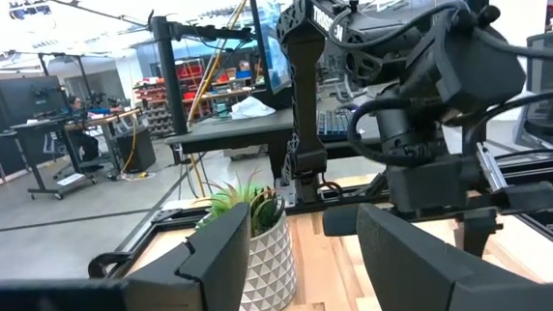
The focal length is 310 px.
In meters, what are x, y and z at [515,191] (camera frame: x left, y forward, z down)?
(-0.191, 0.247, 0.029)

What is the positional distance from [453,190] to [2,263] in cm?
337.3

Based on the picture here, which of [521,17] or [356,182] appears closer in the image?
[356,182]

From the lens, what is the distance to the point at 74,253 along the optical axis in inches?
97.12

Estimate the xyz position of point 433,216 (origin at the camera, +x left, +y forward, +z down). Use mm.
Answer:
(-138, 273, 54)

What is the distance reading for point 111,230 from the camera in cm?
276.2

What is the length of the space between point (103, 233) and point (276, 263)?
281.6 centimetres

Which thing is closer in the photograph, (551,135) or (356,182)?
(356,182)

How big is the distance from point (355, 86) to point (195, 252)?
0.941 ft

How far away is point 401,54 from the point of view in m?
0.29

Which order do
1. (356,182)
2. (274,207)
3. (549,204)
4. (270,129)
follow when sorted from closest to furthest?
(549,204)
(274,207)
(356,182)
(270,129)

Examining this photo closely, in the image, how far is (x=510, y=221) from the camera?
1.775ft

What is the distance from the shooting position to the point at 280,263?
42.1 cm

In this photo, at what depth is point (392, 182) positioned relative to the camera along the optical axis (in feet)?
0.91

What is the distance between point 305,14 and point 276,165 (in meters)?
0.62

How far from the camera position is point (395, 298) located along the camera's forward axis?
0.08m

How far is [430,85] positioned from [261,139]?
2.509 ft

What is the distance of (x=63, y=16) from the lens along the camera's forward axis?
14.221 feet

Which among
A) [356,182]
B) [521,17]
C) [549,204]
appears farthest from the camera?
[521,17]

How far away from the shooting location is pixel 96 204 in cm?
342.9

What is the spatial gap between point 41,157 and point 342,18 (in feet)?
15.26

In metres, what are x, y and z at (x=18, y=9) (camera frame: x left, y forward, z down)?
(3.460, 4.199, -1.964)
